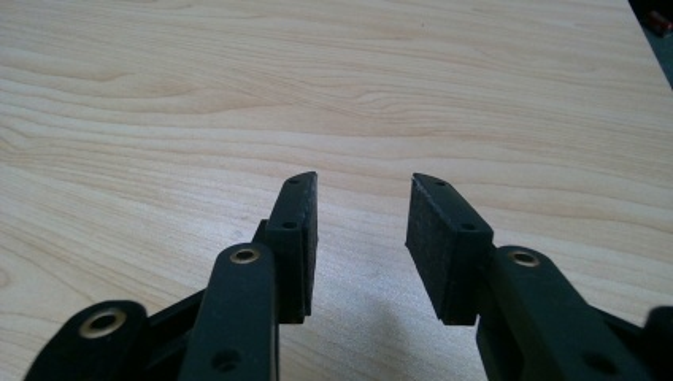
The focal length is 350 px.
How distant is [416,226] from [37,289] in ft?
0.461

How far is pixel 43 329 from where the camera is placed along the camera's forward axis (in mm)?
119

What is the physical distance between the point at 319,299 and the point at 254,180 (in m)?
0.065

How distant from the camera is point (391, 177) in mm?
162

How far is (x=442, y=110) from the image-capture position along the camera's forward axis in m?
0.194

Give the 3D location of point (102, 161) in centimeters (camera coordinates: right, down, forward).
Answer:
(-11.5, -1.5, 16.9)

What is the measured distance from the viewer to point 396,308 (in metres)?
0.124

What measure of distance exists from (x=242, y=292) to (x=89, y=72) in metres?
0.228

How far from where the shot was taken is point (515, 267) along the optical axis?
66 millimetres

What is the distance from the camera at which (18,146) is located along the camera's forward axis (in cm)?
17.5

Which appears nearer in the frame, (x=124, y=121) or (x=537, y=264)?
(x=537, y=264)

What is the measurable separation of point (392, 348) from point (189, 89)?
179mm

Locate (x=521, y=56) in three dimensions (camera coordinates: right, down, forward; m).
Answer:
(0.125, -0.091, 0.230)

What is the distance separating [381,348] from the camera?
116 mm

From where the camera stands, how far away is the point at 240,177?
0.162 m

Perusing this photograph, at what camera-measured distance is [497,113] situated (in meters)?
0.192

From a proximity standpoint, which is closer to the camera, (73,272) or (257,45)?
(73,272)

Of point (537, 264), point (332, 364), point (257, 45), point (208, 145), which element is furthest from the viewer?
point (257, 45)

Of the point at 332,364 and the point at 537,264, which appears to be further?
the point at 332,364

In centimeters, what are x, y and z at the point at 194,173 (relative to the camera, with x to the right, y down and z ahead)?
(-6.7, -0.8, 16.3)

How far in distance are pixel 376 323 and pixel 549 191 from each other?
103 mm

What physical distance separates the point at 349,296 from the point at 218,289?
7.3 centimetres

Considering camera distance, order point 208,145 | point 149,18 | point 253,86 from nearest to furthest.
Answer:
point 208,145, point 253,86, point 149,18
